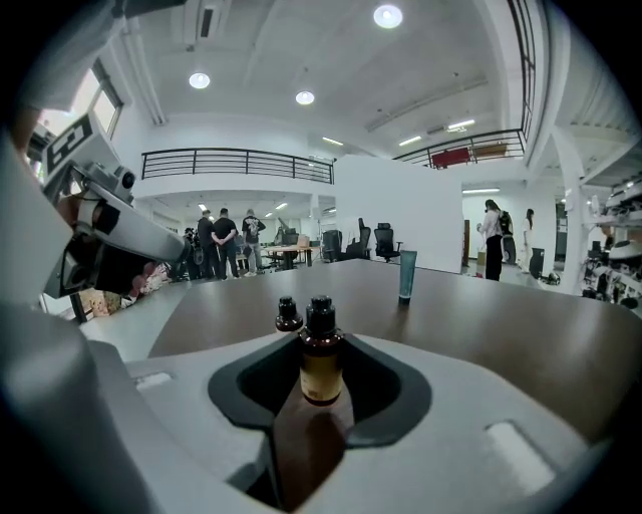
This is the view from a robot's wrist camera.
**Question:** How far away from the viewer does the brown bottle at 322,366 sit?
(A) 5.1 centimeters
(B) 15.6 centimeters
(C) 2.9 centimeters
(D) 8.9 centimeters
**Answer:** D

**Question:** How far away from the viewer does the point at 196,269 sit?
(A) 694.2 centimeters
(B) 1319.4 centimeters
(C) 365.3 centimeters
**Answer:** C

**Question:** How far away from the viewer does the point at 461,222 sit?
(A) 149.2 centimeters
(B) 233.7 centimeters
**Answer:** B

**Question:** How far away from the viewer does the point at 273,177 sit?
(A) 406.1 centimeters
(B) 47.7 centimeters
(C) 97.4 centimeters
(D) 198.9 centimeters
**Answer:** A

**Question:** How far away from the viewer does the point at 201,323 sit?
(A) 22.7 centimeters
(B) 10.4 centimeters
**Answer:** A

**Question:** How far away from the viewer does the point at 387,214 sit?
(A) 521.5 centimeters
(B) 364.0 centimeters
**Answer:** B

